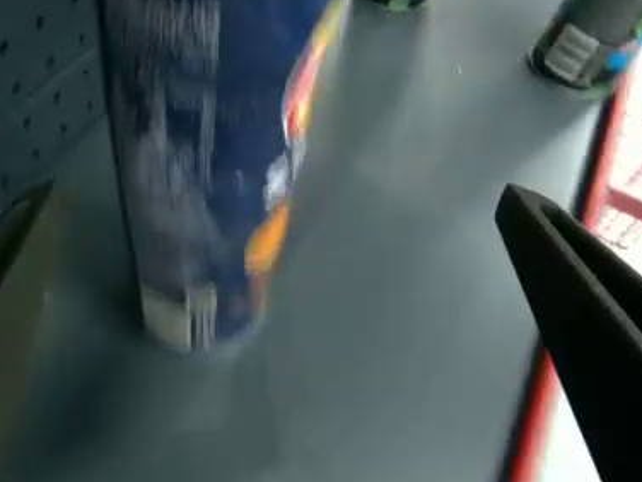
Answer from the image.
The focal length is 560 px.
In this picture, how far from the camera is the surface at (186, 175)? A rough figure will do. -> I'd say 7in.
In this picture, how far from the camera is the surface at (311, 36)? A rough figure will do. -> I'd say 6in.
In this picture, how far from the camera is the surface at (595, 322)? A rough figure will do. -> I'd say 4in.
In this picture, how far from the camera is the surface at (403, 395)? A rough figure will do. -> I'd say 11in.
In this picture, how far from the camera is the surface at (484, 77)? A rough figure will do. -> I'd say 17in.
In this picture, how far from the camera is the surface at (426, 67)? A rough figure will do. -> I'd say 17in.
